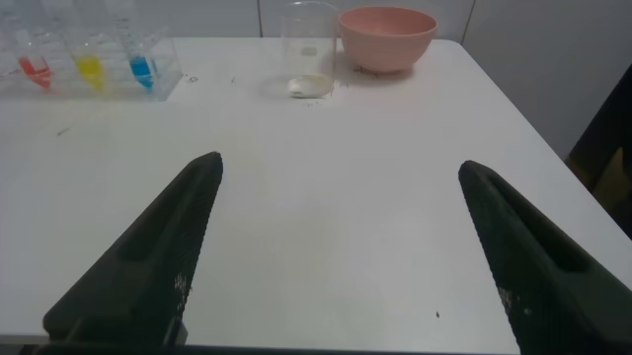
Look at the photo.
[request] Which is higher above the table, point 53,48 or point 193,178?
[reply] Point 193,178
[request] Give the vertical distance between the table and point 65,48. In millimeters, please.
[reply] 64 millimetres
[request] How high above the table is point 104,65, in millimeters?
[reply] 44 millimetres
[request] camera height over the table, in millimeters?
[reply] 219 millimetres
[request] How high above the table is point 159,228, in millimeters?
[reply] 154 millimetres
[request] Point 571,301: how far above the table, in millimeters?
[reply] 155 millimetres
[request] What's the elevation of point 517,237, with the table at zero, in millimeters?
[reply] 152 millimetres
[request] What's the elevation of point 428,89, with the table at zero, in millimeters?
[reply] 0 millimetres
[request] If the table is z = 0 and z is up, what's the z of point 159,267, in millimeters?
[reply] 155 millimetres
